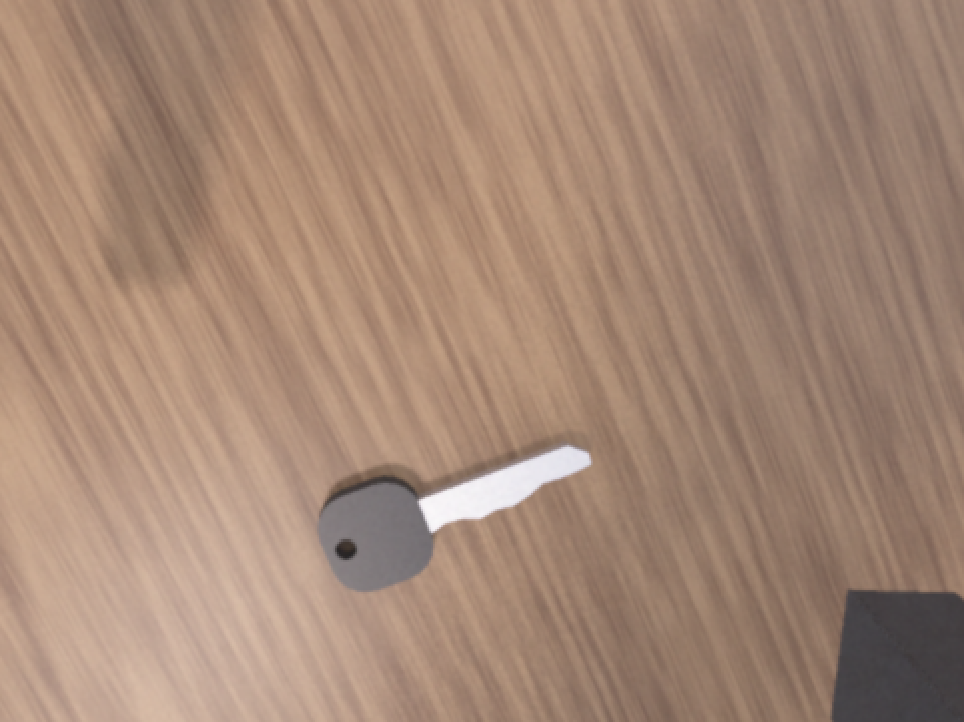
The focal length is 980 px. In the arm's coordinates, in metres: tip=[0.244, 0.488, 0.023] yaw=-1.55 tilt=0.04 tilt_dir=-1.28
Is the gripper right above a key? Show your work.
Key: at (411, 518)
Where the gripper would land: (407, 461)
Error right in the picture ≈ 0.001 m
Error up in the picture ≈ -0.009 m
Picture right, in the arm's axes = (cos(yaw), sin(yaw)) = (cos(-1.55), sin(-1.55)) = (0.021, -1.000)
Picture up, in the arm's axes = (-sin(yaw), cos(yaw)) = (1.000, 0.021)
Move = error right · picture right + error up · picture up = 0.001 · (0.021, -1.000) + (-0.009) · (1.000, 0.021) = (-0.009, -0.001) m
Goal = tip + move = (0.244, 0.488) + (-0.009, -0.001) = (0.235, 0.487) m
Distance to move = √((-0.009)² + (-0.001)²) = 0.009 m
Lined up (within 0.02 m)? 0.009 < 0.02, so yes
